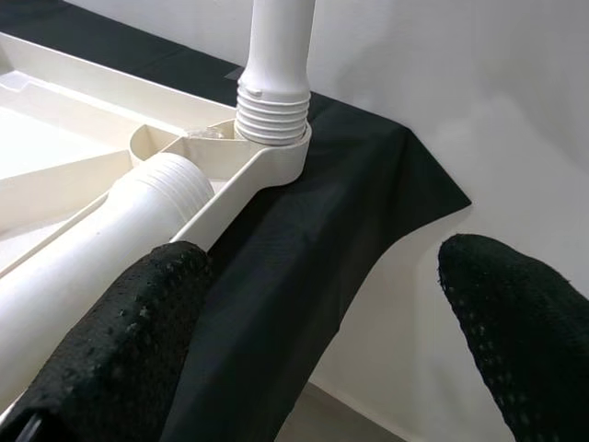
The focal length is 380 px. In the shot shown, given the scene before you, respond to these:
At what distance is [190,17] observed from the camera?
0.424m

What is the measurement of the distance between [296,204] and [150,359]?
0.208 m

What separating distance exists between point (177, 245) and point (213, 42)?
40.2 cm

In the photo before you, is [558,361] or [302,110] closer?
[558,361]

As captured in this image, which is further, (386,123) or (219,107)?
(386,123)

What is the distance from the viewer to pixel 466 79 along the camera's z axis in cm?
33.6

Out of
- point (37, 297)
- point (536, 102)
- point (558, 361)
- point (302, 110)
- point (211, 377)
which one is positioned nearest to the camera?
point (558, 361)

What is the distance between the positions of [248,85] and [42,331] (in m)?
0.179

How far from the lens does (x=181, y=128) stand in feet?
1.028

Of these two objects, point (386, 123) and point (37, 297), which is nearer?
point (37, 297)

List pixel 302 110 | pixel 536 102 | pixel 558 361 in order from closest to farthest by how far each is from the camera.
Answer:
pixel 558 361, pixel 302 110, pixel 536 102

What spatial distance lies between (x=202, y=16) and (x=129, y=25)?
0.123 meters

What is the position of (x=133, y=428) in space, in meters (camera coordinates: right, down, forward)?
(-0.026, 0.034, 0.061)

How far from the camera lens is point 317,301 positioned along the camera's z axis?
0.842 ft

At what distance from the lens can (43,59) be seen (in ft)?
1.106

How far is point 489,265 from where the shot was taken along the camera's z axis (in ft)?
0.268

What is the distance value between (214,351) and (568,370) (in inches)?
6.29

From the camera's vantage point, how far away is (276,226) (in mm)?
252

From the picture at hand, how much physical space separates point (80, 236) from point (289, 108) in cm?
15.2

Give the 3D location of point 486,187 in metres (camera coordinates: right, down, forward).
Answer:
(0.196, -0.033, 0.383)

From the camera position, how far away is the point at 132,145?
0.256m

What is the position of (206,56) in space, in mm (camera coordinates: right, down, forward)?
(-104, -191, 439)

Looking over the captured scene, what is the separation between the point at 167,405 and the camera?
7.4 centimetres
